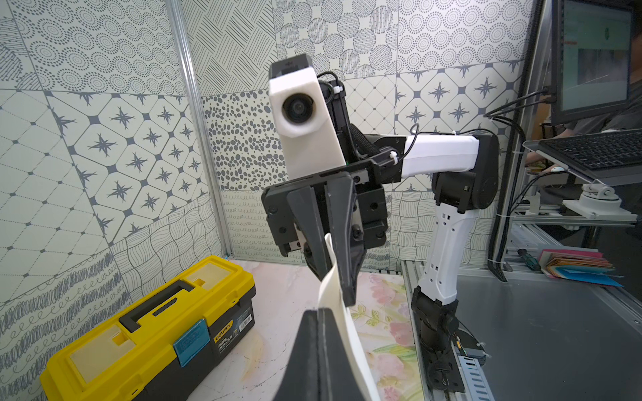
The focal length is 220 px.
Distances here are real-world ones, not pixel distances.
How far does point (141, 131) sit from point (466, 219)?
84.9 centimetres

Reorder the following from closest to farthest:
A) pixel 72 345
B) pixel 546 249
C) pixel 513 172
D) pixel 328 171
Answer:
pixel 328 171 < pixel 72 345 < pixel 513 172 < pixel 546 249

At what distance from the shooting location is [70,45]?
495mm

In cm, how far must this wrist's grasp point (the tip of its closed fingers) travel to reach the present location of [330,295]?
1.2

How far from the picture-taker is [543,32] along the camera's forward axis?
0.538 meters

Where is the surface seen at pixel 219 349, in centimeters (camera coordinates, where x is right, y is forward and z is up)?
(-23.0, 53.2, -34.2)

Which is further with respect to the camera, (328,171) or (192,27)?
(192,27)

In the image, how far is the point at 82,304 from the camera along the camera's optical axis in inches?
20.06

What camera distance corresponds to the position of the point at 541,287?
675 mm

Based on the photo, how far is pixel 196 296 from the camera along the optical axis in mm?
504

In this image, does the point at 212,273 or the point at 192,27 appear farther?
the point at 192,27

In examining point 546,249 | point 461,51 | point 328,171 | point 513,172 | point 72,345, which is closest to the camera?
point 328,171

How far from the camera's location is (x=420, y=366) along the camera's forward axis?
507 mm

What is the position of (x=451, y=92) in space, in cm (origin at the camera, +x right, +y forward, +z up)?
(38.6, 64.4, 27.6)

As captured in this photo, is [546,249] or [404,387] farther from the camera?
[546,249]

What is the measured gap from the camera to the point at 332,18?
644 mm

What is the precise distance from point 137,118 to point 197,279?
1.512 ft

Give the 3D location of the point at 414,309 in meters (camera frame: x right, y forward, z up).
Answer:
(0.223, 0.515, -0.245)

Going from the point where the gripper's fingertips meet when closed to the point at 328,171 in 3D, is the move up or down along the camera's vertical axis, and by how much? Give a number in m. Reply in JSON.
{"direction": "up", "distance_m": 0.070}

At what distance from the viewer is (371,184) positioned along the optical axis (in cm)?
19.9

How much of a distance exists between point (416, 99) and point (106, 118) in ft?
2.726

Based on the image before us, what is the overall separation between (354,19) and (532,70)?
1.545 feet

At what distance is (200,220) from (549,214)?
5.173 ft

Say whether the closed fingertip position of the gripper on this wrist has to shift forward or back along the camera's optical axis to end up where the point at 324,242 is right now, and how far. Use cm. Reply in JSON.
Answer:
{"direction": "forward", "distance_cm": 4.3}

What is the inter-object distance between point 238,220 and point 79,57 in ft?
2.105

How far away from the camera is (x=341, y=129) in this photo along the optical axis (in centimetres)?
25.9

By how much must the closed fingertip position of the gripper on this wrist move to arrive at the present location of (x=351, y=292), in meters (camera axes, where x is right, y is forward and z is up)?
(0.018, 0.021, 0.004)
